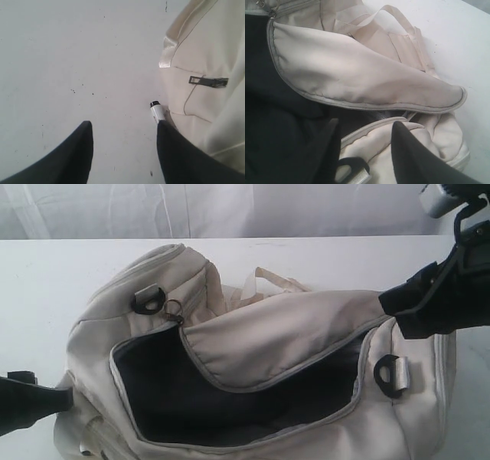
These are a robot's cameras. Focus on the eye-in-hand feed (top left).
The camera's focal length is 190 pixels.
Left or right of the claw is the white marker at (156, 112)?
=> Right, no doubt.
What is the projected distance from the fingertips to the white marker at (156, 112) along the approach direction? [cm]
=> 10.5 cm along the approach axis.
